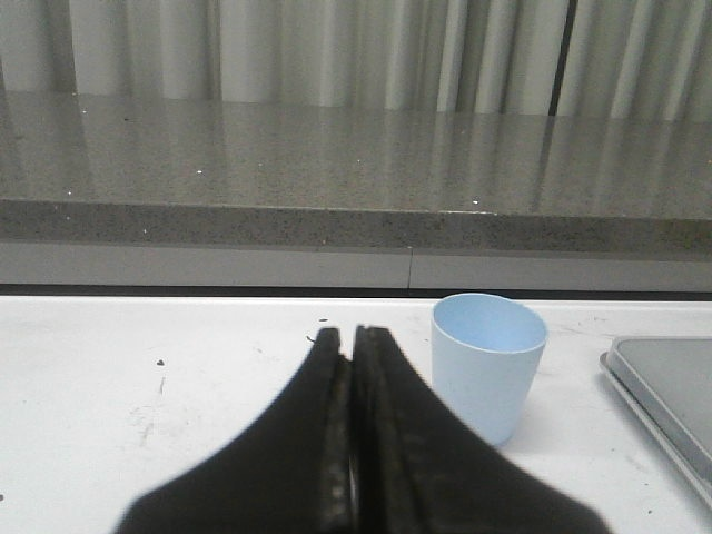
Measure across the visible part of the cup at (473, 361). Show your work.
Real size ≈ 6.7 cm
Edges: (431, 346), (531, 383)
Size in pixels = sqrt((531 - 431)^2 + (383 - 346)^2) = 107 px
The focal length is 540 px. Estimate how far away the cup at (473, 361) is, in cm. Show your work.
Depth = focal length * real size / size in pixels = 540 * 6.7 / 107 = 33.8 cm
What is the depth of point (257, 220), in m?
0.519
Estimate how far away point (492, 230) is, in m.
0.538
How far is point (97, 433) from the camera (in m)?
0.362
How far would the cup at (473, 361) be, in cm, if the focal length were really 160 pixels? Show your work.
Depth = focal length * real size / size in pixels = 160 * 6.7 / 107 = 10.0 cm
